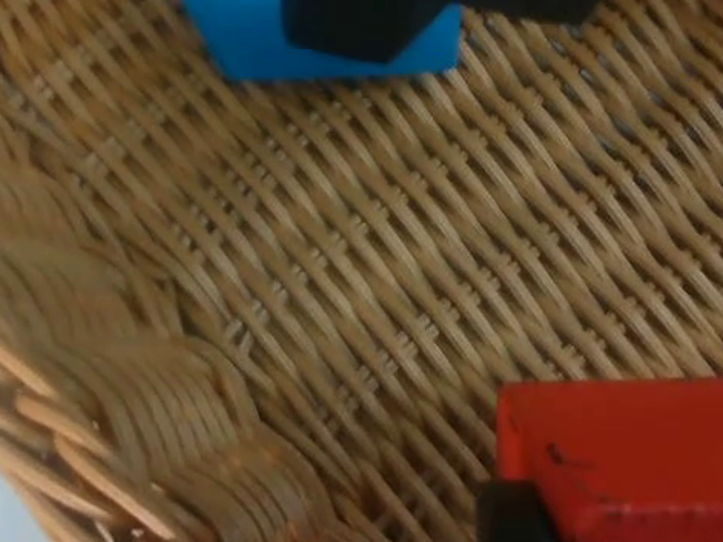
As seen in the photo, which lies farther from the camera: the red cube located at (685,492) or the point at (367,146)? the point at (367,146)
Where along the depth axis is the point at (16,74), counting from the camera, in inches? roughly 8.1 in
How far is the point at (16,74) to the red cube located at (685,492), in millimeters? roughly 164 mm
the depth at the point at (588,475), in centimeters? roughly 10.7 cm
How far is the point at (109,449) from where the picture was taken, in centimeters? roughly 12.9 cm
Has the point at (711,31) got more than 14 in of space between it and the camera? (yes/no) no
